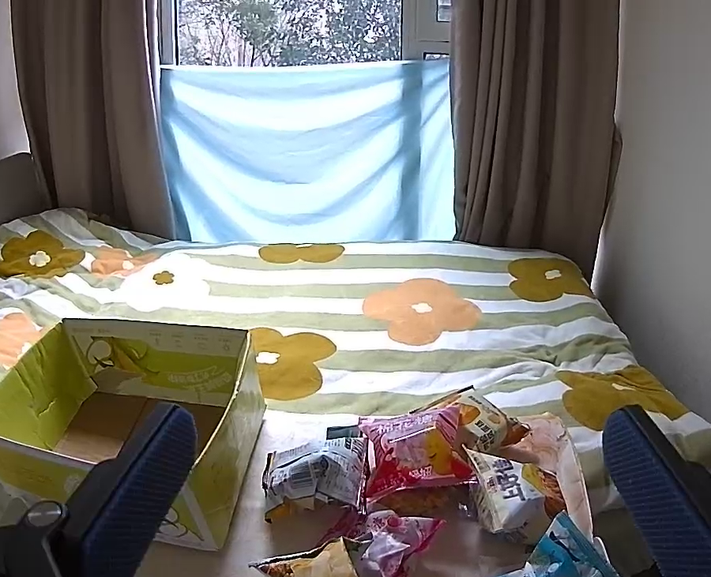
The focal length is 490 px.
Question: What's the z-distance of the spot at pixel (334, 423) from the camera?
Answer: 622 millimetres

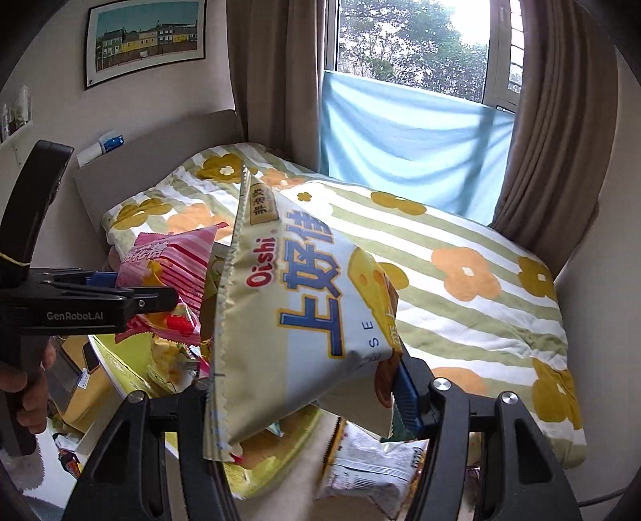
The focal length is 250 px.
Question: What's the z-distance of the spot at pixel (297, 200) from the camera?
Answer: 1026 millimetres

